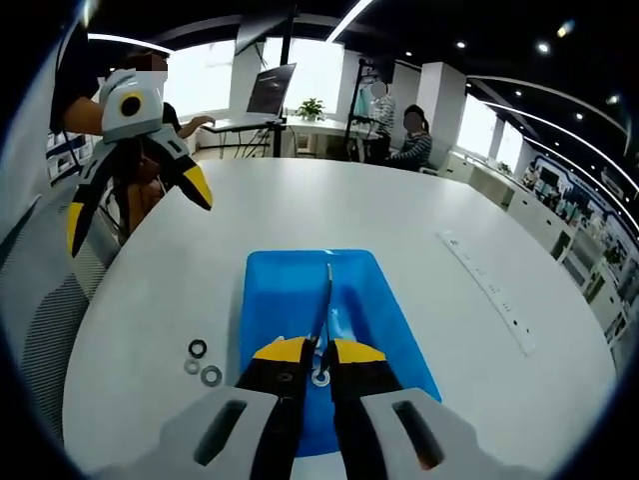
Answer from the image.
[request] Say which is nearer to the lens: the spot at pixel (447, 168) or the spot at pixel (260, 336).
[reply] the spot at pixel (260, 336)
[request] I'm trying to tell which is farther from the camera, the spot at pixel (323, 155) or the spot at pixel (220, 115).
[reply] the spot at pixel (220, 115)
[request] Checking: how far is the spot at pixel (208, 86) from my camera right now (m)?
[reply] 2.87 meters
[request] I want the one farther from the camera, the spot at pixel (271, 300) or the spot at pixel (267, 74).
[reply] the spot at pixel (267, 74)
[request] Find the distance between the spot at pixel (271, 300) and the spot at pixel (447, 168). Use m.
[reply] 3.47 meters
[request] Straight-line distance, the spot at pixel (323, 155) to the spot at pixel (208, 86) (m)?
[reply] 2.99 meters
